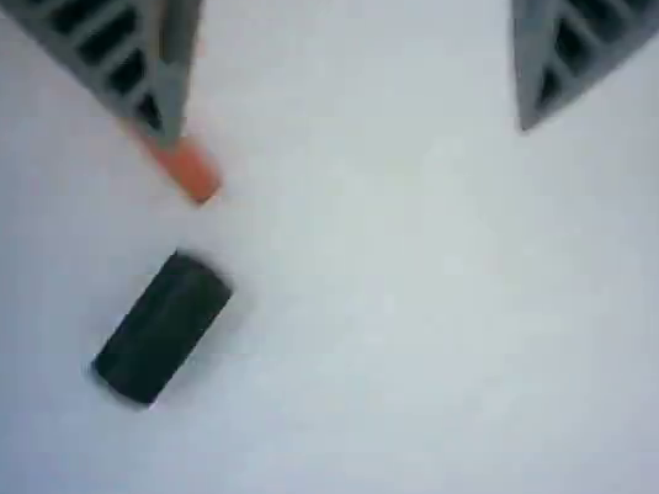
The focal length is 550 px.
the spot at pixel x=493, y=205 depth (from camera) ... 305 millimeters
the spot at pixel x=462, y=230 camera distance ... 304 millimeters
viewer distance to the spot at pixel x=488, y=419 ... 279 millimeters
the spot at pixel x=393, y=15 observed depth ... 341 millimeters
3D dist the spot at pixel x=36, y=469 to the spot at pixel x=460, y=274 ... 257 millimeters
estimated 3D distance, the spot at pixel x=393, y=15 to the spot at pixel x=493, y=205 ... 135 millimeters
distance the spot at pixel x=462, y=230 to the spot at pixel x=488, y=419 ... 98 millimeters
